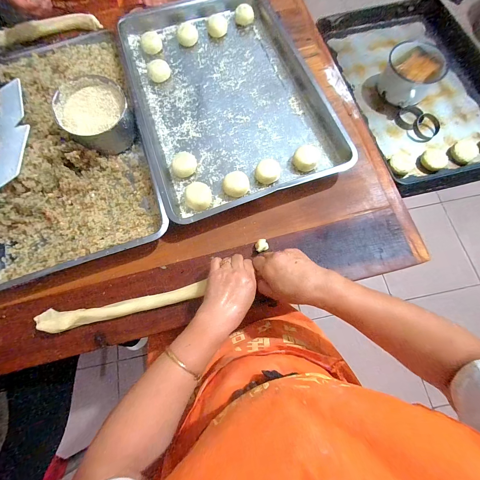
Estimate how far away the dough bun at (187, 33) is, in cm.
62.6
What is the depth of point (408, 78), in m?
0.622
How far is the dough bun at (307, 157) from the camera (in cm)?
50.1
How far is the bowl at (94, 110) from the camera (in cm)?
52.0
